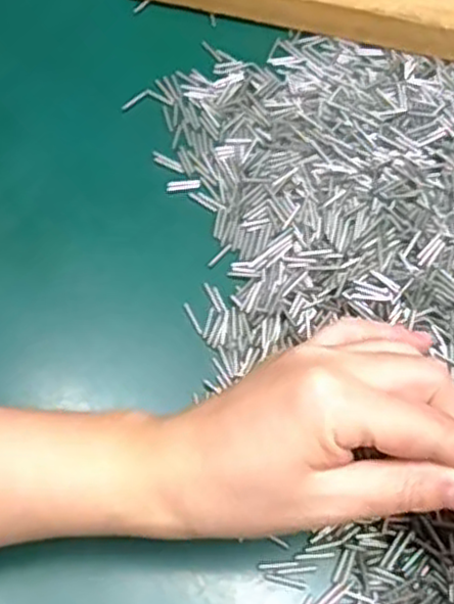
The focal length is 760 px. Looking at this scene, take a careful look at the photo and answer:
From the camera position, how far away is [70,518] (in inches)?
11.03

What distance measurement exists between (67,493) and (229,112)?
0.762 ft

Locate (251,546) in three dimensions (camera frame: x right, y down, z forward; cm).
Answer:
(1.0, 10.3, 32.9)

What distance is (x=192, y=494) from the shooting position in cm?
26.8

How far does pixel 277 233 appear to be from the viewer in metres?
0.386

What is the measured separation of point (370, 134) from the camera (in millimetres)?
410

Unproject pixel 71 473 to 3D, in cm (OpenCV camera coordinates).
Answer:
(-5.6, 6.1, 27.9)

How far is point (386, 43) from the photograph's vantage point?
446 millimetres

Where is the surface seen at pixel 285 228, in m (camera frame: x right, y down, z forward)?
(0.030, -0.038, 0.387)

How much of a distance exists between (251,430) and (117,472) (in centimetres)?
5.2

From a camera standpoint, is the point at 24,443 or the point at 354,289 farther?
the point at 354,289

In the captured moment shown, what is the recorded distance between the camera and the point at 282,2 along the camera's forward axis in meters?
0.431

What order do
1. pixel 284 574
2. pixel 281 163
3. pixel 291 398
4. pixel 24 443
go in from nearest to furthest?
1. pixel 291 398
2. pixel 24 443
3. pixel 284 574
4. pixel 281 163

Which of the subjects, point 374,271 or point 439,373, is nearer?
point 439,373

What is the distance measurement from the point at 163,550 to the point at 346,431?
0.116 meters

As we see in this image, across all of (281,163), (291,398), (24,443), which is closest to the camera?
(291,398)

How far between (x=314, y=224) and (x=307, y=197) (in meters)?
0.018

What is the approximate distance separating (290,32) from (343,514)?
0.981 ft

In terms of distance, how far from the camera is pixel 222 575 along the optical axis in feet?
1.064

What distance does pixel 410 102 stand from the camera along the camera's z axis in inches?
16.41

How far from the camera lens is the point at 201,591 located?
32.2cm

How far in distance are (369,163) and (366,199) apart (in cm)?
2.6

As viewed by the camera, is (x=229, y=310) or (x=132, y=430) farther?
(x=229, y=310)
